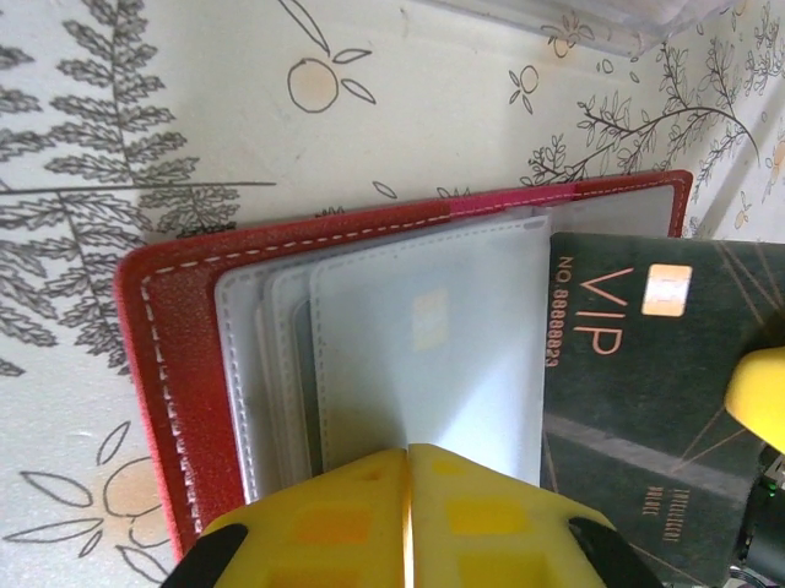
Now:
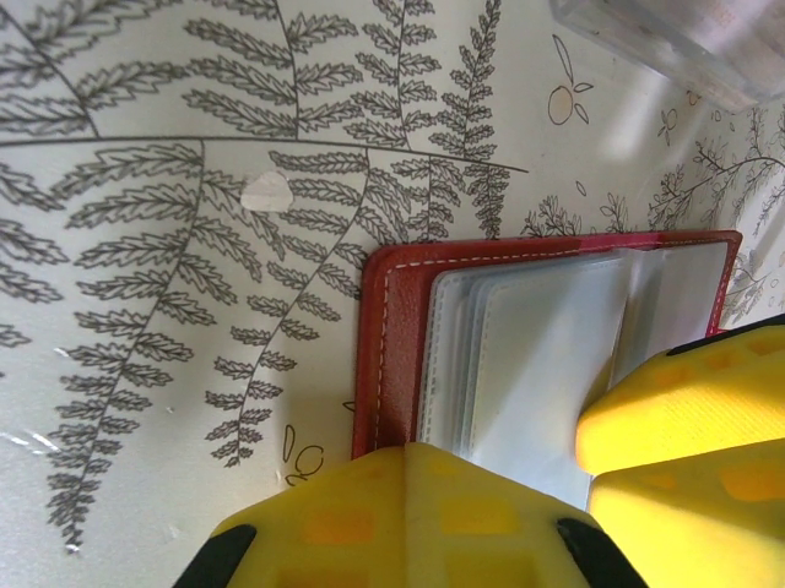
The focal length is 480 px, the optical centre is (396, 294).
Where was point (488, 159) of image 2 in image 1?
[187, 179]
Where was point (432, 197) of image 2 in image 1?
[85, 248]
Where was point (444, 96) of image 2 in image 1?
[57, 102]
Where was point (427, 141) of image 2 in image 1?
[44, 172]
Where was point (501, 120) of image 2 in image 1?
[195, 122]
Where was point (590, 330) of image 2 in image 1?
[418, 371]
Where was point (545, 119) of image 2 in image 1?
[287, 108]
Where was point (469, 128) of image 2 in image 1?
[130, 141]
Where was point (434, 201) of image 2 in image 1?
[93, 252]
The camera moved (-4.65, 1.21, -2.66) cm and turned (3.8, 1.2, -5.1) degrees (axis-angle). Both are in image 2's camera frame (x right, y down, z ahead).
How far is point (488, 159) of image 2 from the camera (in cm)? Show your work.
Match in image 1: (187, 179)
Lens distortion: small
Without the rotation = (187, 179) rotated by (-3.8, -1.2, 5.1) degrees = (188, 193)
Shift in x = 188 - 488 = -300 px
Pixels from centre = 188 - 396 = -208 px
Depth = (focal length * move right - pixels from centre * move ahead) / shift = (480 * (-4.65) - (-208) * (-2.66)) / (-300) = (-2232 - 553.28) / (-300) = -2785.28 / (-300) = 9.3 cm
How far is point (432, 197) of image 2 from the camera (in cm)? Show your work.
Match in image 1: (85, 248)
Lens distortion: small
Without the rotation = (85, 248) rotated by (-3.8, -1.2, 5.1) degrees = (76, 251)
Shift in x = 76 - 432 = -356 px
Pixels from centre = 76 - 396 = -320 px
Depth = (focal length * move right - pixels from centre * move ahead) / shift = (480 * (-4.65) - (-320) * (-2.66)) / (-356) = (-2232 - 851.2) / (-356) = -3083.2 / (-356) = 8.7 cm
